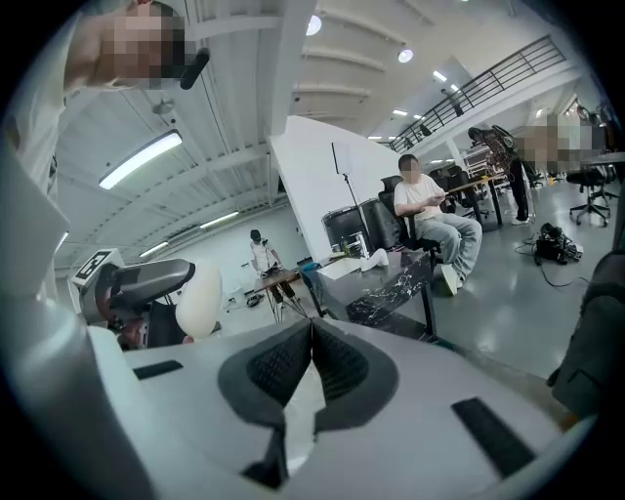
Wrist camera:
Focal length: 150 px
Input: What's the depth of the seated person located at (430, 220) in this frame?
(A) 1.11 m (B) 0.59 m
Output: A
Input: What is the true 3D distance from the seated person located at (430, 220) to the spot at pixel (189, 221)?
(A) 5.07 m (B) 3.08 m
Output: A
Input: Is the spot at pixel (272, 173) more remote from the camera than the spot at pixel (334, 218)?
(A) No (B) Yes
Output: B
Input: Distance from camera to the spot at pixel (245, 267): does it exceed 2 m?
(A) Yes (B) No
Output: A
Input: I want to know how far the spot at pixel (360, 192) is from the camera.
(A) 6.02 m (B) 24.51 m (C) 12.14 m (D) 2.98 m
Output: D
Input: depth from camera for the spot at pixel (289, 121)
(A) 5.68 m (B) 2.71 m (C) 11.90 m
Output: B
